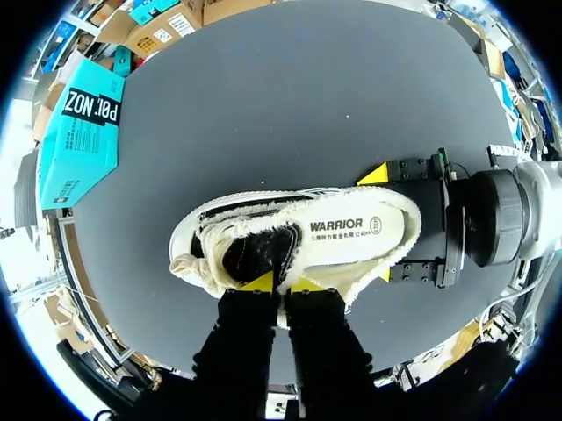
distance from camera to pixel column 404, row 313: 0.188 m
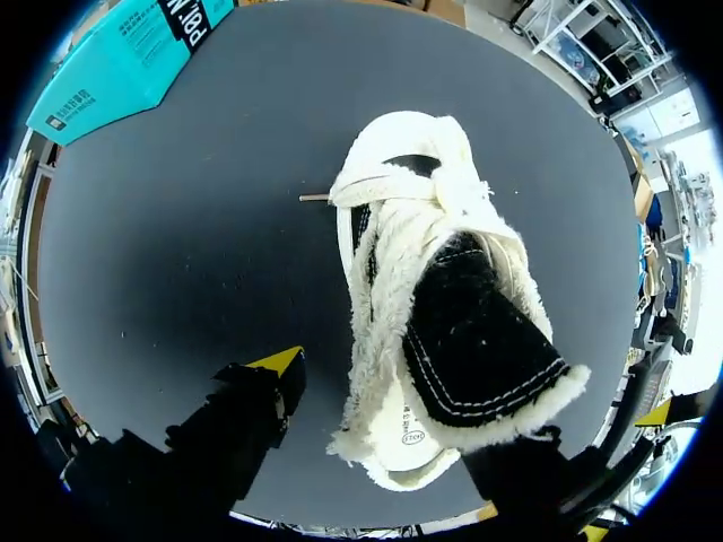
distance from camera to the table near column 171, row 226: 0.145 m
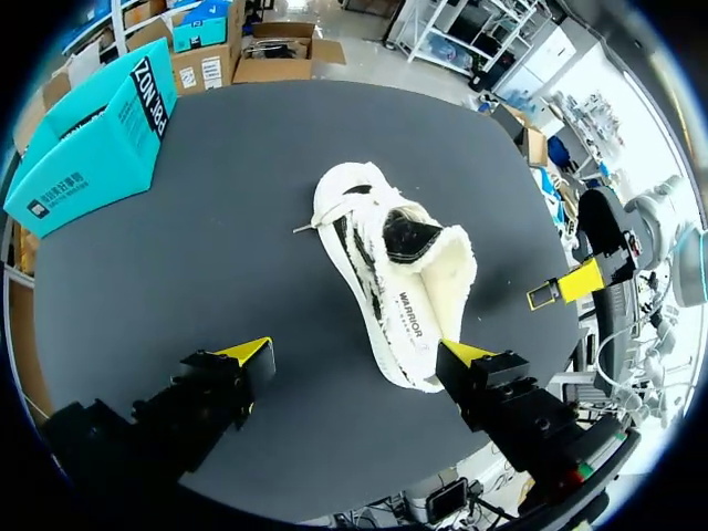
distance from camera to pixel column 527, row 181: 0.455 m
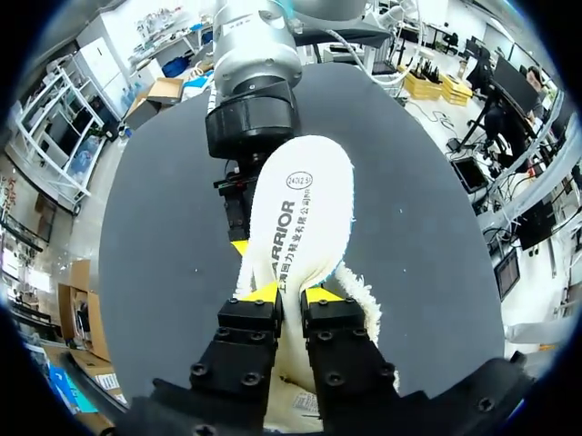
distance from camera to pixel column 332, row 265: 0.089 m
